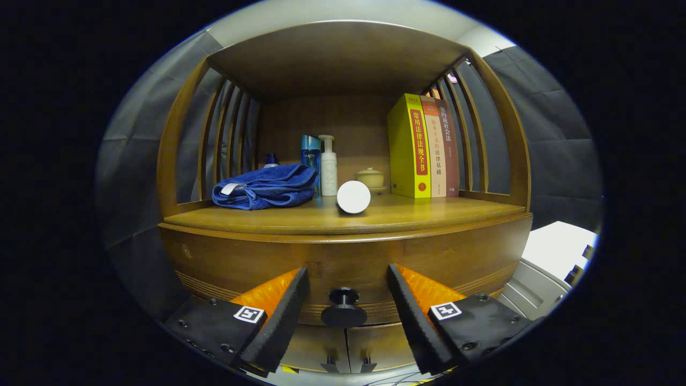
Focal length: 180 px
Operator: Give me the depth of the spot at pixel (x=294, y=162).
Robot: 48.2cm
Operator: How far back from the lens is the spot at pixel (x=420, y=120)?
Robot: 32.2cm
Operator: The spot at pixel (x=348, y=85) is further than the spot at pixel (x=483, y=163) by how much?
Robot: 11.2cm
Operator: In this picture, how far from the camera is the spot at pixel (x=427, y=108)?
Robot: 31.6cm
Operator: The spot at pixel (x=354, y=79) — depth?
Robot: 36.3cm
